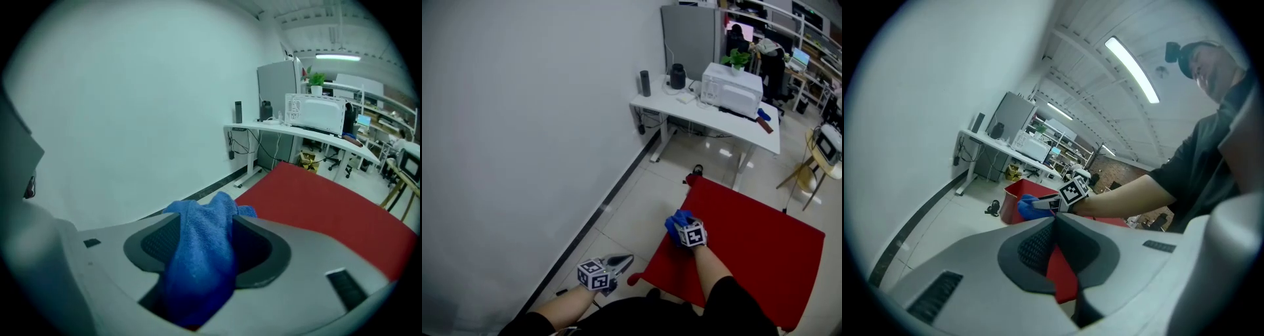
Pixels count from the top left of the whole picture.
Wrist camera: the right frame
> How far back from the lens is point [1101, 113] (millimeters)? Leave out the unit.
3043
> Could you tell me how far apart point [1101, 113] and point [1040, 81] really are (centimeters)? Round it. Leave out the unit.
222
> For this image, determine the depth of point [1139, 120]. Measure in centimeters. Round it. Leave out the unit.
215
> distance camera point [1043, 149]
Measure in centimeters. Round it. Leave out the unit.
126
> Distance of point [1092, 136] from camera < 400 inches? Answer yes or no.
Yes
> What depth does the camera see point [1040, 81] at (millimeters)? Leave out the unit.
2112
